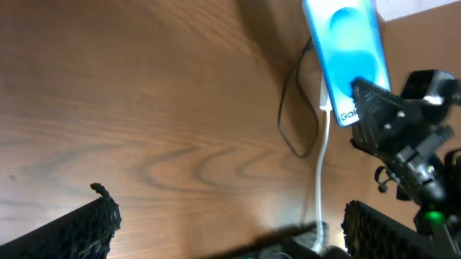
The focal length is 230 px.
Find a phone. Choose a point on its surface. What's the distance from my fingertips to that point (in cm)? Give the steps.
Where the fingertips would meet: pixel (230, 212), depth ≈ 9.5 cm
Phone: pixel (347, 54), depth ≈ 26.3 cm
Ahead = object depth − fingertip depth = 26.3 − 9.5 = 16.8 cm
Right of the fingertips ≈ 13.1 cm
Down from the fingertips ≈ -11.9 cm
Total distance = √(ahead² + right² + down²) = √(16.8² + 13.1² + (-11.9)²) = 24.4 cm
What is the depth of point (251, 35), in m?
0.46
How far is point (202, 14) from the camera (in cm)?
38.3
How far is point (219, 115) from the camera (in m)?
0.42
